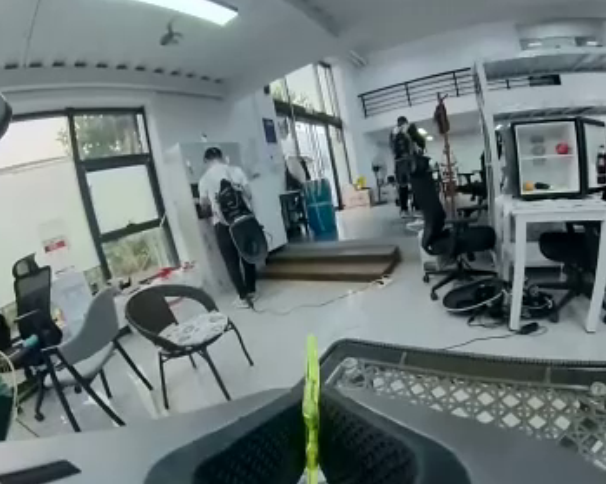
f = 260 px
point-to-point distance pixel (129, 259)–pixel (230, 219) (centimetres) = 151
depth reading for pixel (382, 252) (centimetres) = 268
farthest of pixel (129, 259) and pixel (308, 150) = pixel (308, 150)
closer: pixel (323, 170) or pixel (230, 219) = pixel (230, 219)
